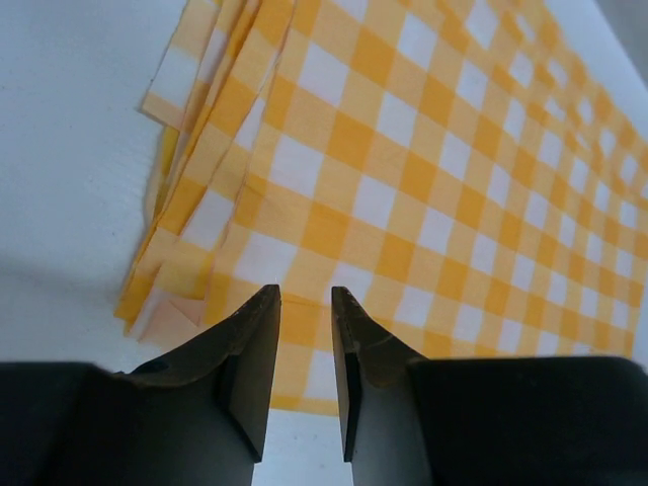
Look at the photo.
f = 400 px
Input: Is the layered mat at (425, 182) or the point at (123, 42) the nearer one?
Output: The point at (123, 42)
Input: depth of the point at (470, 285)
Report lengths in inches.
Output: 10.7 in
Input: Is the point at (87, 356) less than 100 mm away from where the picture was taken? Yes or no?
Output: No
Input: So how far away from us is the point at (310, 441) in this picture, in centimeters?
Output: 22.5 cm
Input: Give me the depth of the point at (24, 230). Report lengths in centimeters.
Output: 15.0 cm
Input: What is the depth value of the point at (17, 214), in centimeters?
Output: 14.8 cm
